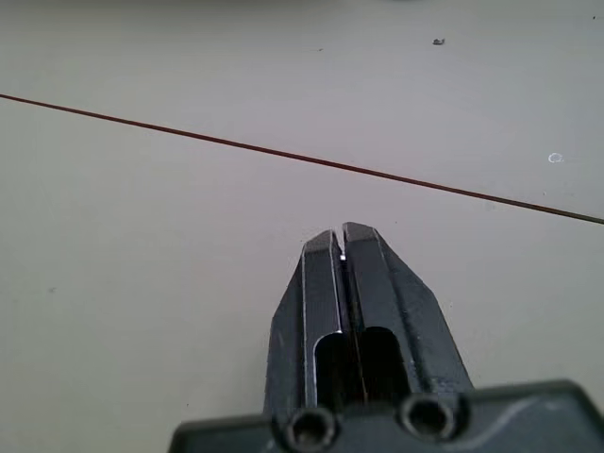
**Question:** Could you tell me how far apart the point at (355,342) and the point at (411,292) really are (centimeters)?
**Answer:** 1.4 cm

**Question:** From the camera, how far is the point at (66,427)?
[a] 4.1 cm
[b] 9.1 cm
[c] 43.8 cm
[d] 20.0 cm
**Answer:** b

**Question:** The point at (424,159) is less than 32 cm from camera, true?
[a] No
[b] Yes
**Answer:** b

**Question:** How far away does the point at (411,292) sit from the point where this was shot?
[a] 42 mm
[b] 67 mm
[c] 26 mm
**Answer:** b

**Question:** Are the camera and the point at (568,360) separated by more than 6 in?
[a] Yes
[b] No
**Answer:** b

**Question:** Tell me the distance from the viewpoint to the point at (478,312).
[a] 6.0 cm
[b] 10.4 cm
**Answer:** b

